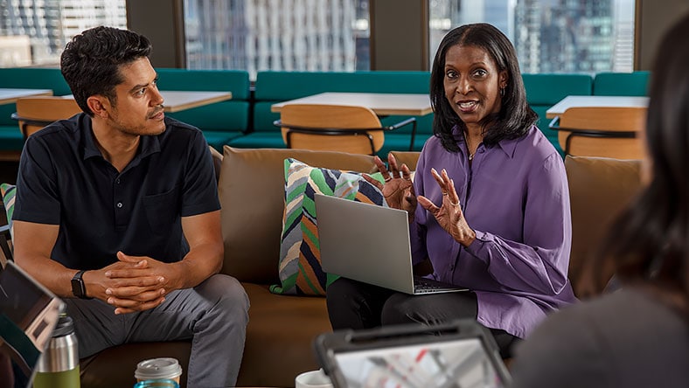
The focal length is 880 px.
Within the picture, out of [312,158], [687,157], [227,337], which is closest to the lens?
[687,157]

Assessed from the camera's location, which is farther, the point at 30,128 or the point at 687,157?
the point at 30,128

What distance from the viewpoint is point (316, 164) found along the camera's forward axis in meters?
2.79

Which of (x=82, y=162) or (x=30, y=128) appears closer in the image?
(x=82, y=162)

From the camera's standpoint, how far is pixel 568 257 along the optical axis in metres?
2.15

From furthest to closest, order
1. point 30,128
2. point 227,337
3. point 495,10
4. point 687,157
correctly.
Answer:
point 495,10 > point 30,128 > point 227,337 > point 687,157

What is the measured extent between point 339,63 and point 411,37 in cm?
62

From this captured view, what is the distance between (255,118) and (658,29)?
2807 millimetres

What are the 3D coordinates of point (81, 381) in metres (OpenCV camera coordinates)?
(-0.68, 0.48, 2.27)

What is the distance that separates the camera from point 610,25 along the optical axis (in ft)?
20.0

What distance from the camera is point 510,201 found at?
86.0 inches

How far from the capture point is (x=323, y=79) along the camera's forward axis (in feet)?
20.3

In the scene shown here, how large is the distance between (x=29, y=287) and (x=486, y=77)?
136cm

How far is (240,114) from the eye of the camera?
6246 mm

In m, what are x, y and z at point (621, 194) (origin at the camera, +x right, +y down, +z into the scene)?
(0.78, 0.00, 2.47)

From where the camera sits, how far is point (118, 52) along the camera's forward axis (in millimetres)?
2402

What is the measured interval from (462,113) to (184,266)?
834 mm

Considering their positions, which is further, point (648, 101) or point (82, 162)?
point (82, 162)

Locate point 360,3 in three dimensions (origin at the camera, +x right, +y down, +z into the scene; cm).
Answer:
(12, -141, 652)

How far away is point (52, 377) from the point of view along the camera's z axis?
169cm

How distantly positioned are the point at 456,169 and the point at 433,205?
1.00ft

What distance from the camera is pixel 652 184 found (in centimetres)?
67

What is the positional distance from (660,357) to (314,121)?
3.85m
